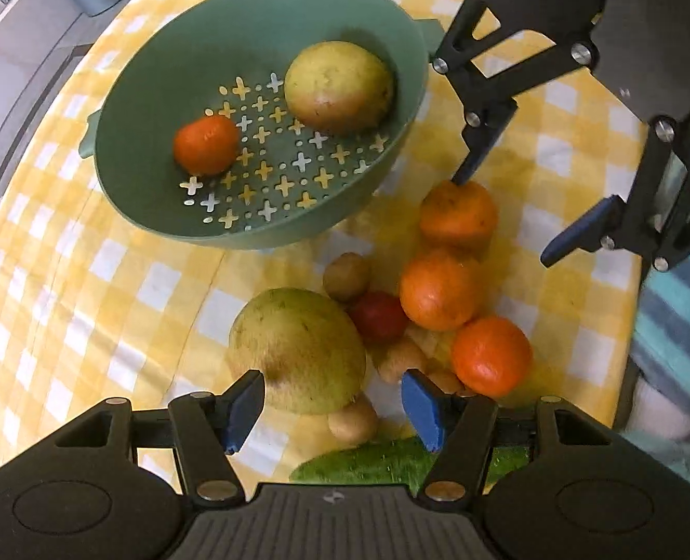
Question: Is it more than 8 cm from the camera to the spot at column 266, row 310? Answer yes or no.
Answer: Yes

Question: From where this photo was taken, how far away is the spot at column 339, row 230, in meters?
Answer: 0.238 m

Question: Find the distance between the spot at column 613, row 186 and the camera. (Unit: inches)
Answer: 8.8 in

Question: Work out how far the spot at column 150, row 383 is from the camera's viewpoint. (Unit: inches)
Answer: 9.1 in

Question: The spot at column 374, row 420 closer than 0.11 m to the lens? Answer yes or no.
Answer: No

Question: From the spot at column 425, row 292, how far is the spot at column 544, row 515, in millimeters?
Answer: 139 mm

